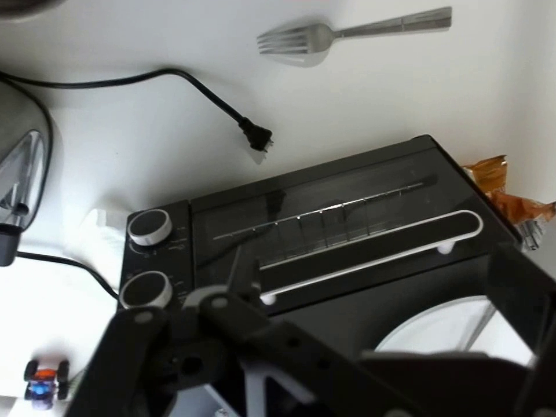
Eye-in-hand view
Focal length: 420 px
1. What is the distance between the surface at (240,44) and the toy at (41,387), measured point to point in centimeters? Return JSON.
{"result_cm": 51.5}
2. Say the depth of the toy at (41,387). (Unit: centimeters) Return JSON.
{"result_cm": 58.2}
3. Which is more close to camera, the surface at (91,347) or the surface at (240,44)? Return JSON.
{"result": "surface at (240,44)"}
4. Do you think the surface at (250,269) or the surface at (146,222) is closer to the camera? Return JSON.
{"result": "surface at (250,269)"}
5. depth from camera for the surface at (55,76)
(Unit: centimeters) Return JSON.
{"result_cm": 42.4}
